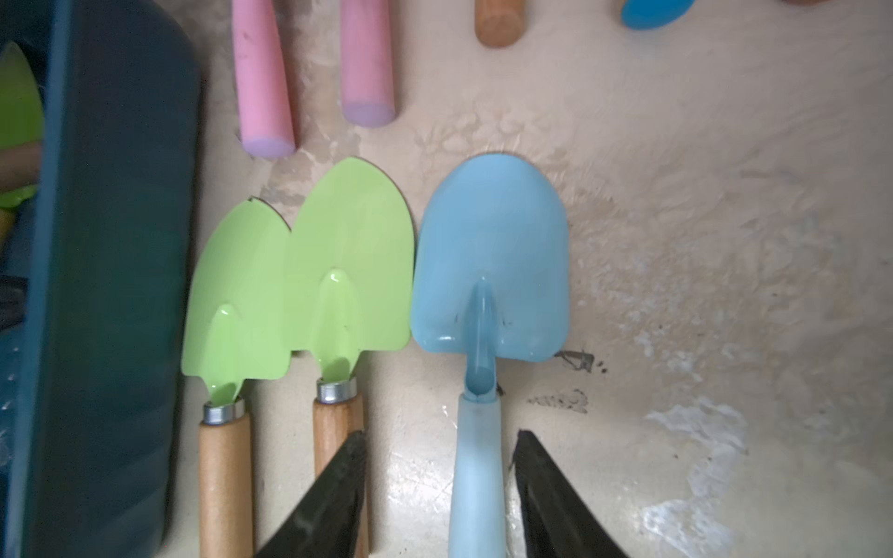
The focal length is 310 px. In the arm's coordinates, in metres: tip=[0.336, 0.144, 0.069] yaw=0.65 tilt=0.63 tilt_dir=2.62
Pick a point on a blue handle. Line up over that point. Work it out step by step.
Blue handle: at (476, 482)
Going straight down, the gripper lands at: (464, 421)
Error right in the picture ≈ 0.004 m
Error up in the picture ≈ -0.022 m
Picture right, in the arm's axes = (cos(yaw), sin(yaw)) = (cos(0.65), sin(0.65)) = (0.796, 0.605)
Picture up, in the arm's axes = (-sin(yaw), cos(yaw)) = (-0.605, 0.796)
Move = error right · picture right + error up · picture up = 0.004 · (0.796, 0.605) + (-0.022) · (-0.605, 0.796) = (0.016, -0.015) m
New position = tip + move = (0.336, 0.144) + (0.016, -0.015) = (0.352, 0.129) m
Distance to move = √(0.016² + (-0.015)²) = 0.022 m
Lined up before moving (within 0.02 m)? 0.022 ≥ 0.02, so no
